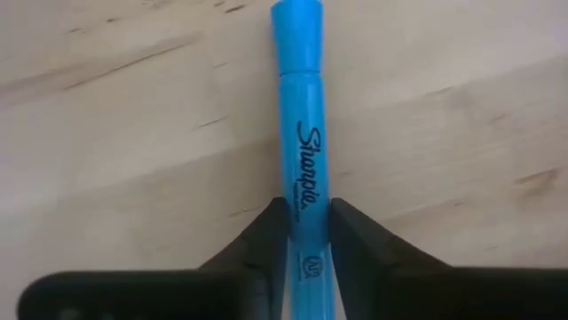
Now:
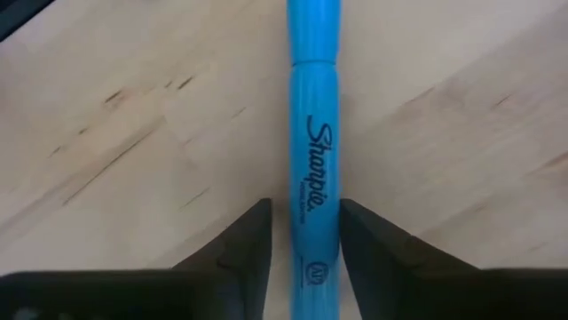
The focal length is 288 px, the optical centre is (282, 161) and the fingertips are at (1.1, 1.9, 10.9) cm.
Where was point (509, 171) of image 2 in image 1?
[491, 177]
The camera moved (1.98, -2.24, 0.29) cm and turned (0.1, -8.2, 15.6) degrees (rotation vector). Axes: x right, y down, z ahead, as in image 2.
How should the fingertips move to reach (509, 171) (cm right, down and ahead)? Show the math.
Match in image 1: (491, 177)
Lens distortion: small
Corrected for the turn = (491, 177) rotated by (-0.1, 8.2, -15.6) degrees = (557, 109)
Disparity in y = 109 - 171 = -62 px
Pixels from centre = 109 - 161 = -52 px
Depth = (focal length * move down - pixels from centre * move ahead) / disparity = (288 * (-2.24) - (-52) * 0.29) / (-62) = (-645.12 - (-15.08)) / (-62) = -630.04 / (-62) = 10.2 cm
Right of the camera: about 8.2 cm
Down from the camera: about 0.3 cm
From the fingertips = (right, down, depth) - fingertips = (8.2, 0.3, 10.2) - (1.1, 1.9, 10.9) = (7.1, -1.6, -0.7) cm
Between the fingers? no
